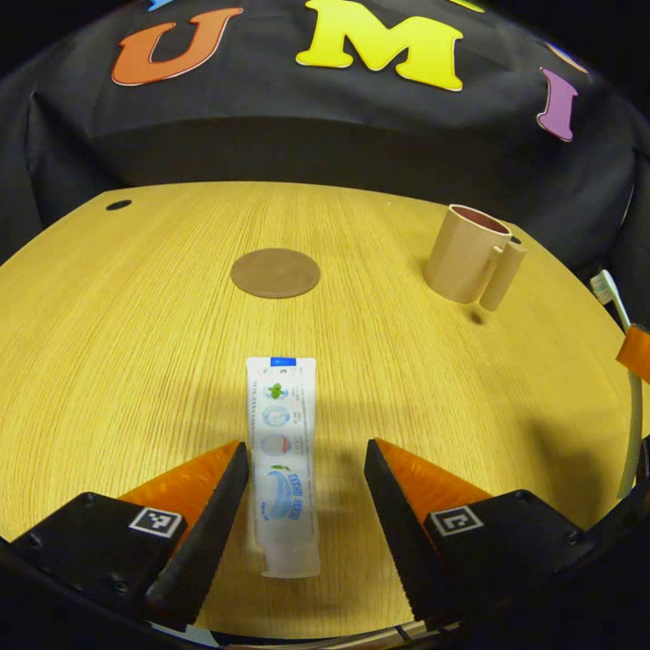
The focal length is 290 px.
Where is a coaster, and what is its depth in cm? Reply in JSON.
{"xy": [275, 273], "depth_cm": 29.6}
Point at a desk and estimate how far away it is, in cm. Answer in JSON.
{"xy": [97, 361], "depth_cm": 19.1}
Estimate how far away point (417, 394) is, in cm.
20.6
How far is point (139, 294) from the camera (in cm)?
25.5
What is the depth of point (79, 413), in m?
0.156
